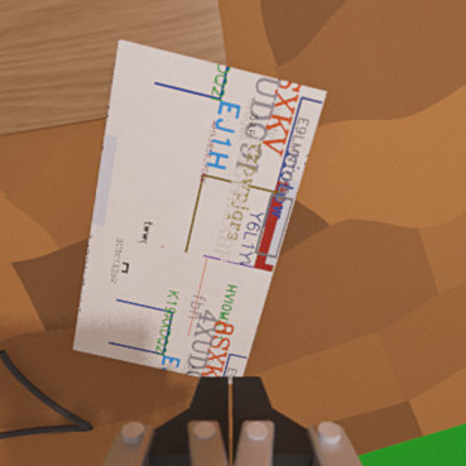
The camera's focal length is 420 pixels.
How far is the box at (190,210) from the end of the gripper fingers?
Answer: ~13.5 centimetres.
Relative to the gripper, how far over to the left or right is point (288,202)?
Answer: Right by 3.3 centimetres.
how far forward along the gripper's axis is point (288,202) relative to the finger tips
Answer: ~13.2 centimetres.
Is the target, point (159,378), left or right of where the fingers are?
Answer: Left.
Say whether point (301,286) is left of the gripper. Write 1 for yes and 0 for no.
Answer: 0
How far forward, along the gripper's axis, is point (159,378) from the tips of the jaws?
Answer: ~15.6 centimetres.
